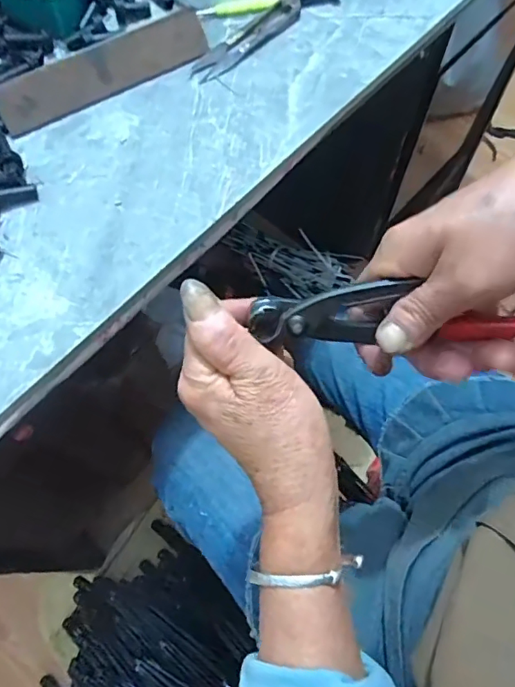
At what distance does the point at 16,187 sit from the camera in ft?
1.310

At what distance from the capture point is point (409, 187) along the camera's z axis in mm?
1602

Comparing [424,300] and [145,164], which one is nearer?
[424,300]

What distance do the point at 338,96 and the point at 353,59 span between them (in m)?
0.046

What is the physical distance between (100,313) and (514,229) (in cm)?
26.3

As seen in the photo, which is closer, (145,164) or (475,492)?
(475,492)

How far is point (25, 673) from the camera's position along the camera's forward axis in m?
0.954

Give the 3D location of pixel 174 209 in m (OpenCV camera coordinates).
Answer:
(-0.062, -0.101, 0.397)

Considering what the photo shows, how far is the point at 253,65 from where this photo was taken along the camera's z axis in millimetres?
456

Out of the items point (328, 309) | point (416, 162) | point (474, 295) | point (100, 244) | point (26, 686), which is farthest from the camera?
point (416, 162)

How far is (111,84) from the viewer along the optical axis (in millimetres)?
446

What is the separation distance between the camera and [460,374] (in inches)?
10.44

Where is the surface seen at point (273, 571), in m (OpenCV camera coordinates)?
(0.008, 0.112, 0.244)

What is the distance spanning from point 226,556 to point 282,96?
1.345 feet

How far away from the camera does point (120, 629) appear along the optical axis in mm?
793

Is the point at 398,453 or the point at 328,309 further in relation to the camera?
the point at 398,453

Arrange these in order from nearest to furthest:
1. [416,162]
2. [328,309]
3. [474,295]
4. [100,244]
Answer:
[474,295] < [328,309] < [100,244] < [416,162]

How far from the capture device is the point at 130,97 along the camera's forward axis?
0.447 m

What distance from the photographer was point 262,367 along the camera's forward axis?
0.249m

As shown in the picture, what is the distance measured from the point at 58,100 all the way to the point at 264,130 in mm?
173

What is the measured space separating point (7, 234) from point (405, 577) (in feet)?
1.266

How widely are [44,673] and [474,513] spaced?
960mm

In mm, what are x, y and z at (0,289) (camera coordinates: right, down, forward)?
(-185, -38, 374)
